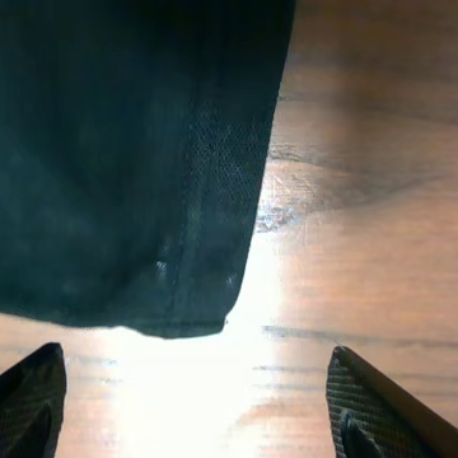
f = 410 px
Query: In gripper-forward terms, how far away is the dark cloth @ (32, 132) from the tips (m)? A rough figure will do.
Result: 0.03 m ahead.
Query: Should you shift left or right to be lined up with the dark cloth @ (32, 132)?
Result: Easy: left.
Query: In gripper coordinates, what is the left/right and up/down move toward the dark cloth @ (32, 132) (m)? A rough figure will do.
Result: It's 0.04 m left and 0.05 m up in the gripper's frame.
